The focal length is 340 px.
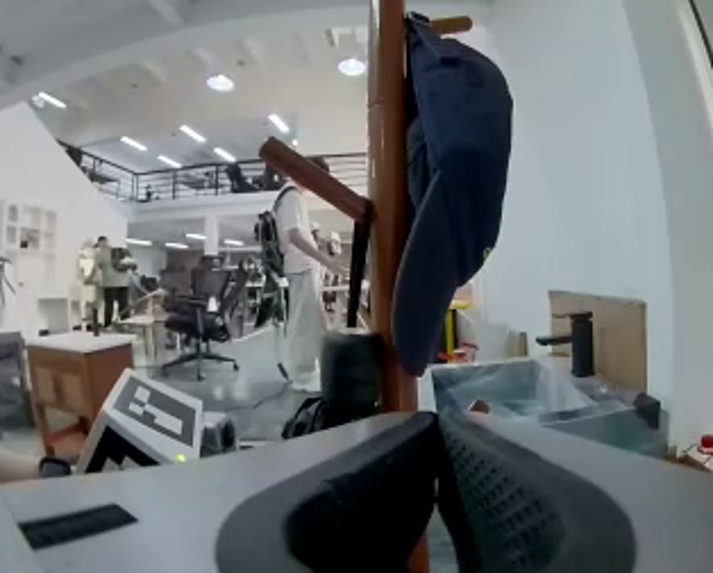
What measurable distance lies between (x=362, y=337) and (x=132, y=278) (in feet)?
14.038

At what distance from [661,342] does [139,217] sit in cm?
462.5

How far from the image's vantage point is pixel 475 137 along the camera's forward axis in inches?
8.16

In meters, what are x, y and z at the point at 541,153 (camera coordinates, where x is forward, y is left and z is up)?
(1.233, -0.766, 0.554)

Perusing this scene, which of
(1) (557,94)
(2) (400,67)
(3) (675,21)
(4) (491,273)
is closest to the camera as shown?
(2) (400,67)

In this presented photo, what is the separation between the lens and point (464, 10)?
168.1cm

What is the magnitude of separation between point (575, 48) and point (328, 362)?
4.026ft

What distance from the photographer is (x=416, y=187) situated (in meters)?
0.254

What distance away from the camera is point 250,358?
11.725 ft

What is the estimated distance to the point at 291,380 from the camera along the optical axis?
286.4 cm

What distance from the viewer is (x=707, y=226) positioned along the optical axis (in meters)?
0.512

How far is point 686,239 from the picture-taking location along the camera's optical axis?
0.525 m

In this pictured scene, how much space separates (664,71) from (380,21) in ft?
2.594

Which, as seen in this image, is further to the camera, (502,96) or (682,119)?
(682,119)

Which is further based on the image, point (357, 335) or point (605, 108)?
point (605, 108)

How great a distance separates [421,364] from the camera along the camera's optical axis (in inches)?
9.57

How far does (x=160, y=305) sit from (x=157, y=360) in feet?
1.786

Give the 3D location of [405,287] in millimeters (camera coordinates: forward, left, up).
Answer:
(215, -30, -1)

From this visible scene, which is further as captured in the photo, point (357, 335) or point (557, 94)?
point (557, 94)

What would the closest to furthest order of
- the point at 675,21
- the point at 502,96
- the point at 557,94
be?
the point at 502,96 < the point at 675,21 < the point at 557,94

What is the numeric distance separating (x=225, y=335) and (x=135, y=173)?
2201 millimetres

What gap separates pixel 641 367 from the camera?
641 mm

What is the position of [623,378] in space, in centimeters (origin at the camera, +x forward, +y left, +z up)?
(70.0, -65.2, -25.6)
